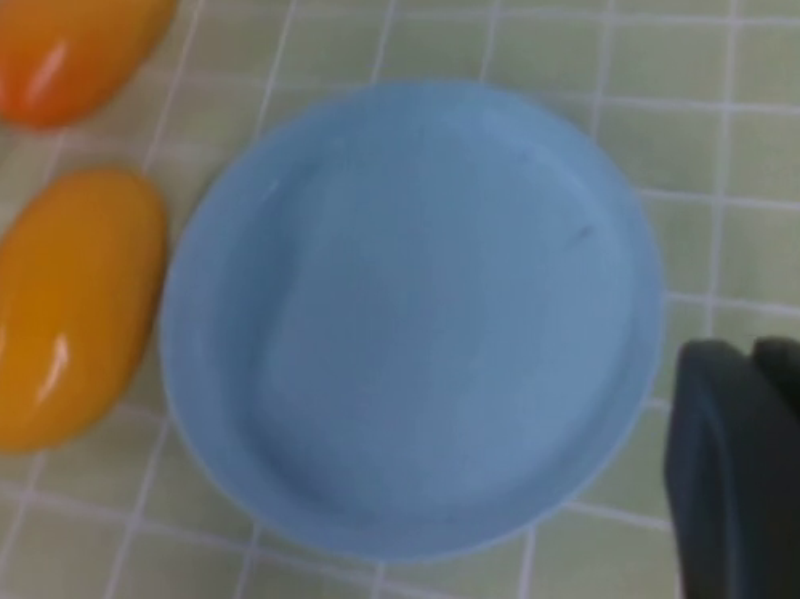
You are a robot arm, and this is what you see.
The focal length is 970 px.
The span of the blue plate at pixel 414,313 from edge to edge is 19.0 cm.
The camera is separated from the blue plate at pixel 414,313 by 38.5 cm.
